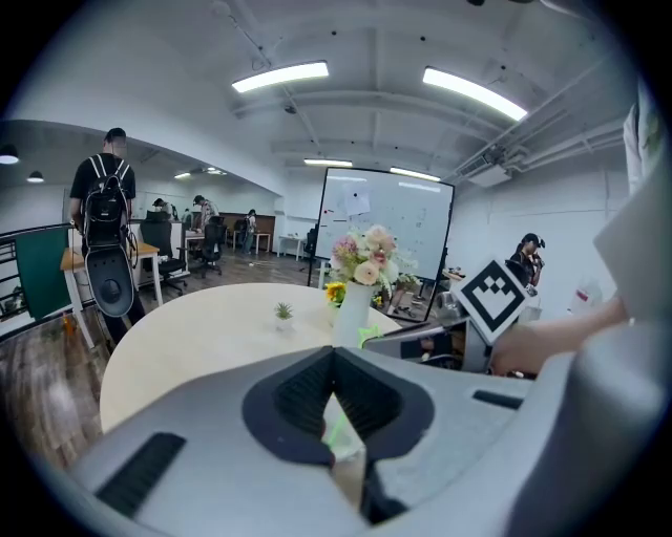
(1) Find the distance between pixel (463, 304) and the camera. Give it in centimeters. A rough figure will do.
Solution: 13 centimeters
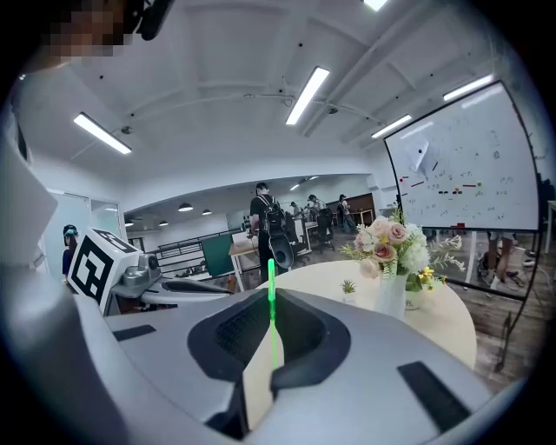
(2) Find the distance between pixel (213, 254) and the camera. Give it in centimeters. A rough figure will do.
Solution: 265 centimeters
